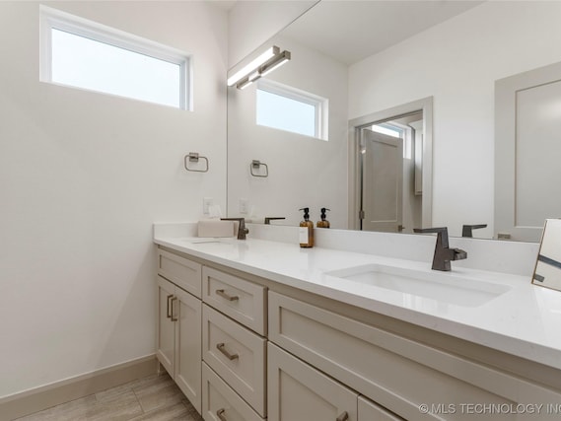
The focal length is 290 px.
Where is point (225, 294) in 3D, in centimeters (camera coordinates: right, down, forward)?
(-22, 33, 116)

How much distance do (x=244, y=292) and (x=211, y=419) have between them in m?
0.66

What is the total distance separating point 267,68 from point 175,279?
1428 millimetres

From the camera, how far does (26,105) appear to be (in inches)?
61.0

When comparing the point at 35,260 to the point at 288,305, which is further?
the point at 35,260

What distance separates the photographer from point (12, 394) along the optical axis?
151cm

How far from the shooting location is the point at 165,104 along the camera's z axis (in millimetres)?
2095

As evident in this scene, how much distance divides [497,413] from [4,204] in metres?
2.05

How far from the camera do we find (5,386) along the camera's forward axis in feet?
4.94

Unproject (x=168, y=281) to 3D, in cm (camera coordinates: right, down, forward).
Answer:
(-66, 42, 175)

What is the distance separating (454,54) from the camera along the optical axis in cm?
107

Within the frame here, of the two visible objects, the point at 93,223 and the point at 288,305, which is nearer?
the point at 288,305

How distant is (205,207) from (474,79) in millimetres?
1739

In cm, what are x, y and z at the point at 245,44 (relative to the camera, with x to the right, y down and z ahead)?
(-25, -119, 212)

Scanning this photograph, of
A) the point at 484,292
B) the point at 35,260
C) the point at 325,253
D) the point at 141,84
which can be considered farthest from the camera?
the point at 141,84

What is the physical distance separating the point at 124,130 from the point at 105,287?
3.17ft

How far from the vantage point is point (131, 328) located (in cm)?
188

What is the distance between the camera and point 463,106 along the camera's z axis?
1.05 m

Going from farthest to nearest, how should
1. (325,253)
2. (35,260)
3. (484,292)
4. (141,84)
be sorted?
(141,84), (35,260), (325,253), (484,292)

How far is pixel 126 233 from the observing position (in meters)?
1.85

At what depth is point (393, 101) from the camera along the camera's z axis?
1.26 meters

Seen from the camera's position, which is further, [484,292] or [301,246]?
[301,246]

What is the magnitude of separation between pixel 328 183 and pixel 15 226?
1633mm
